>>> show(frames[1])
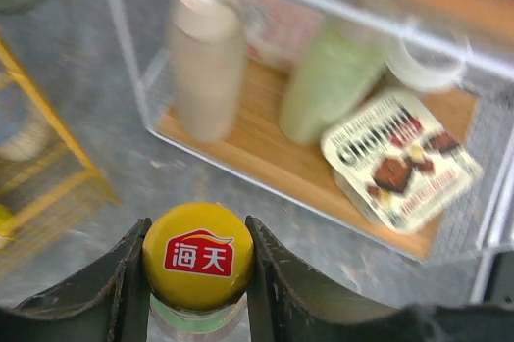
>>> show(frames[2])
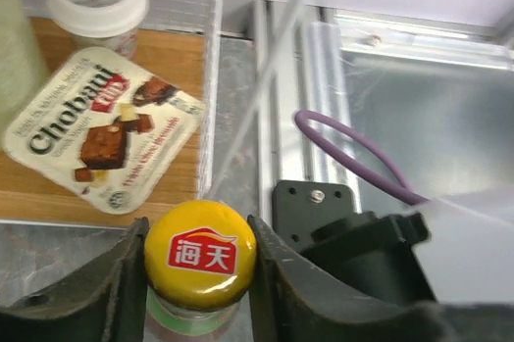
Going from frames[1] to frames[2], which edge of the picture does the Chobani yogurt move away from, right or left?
right
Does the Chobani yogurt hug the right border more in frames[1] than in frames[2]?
yes
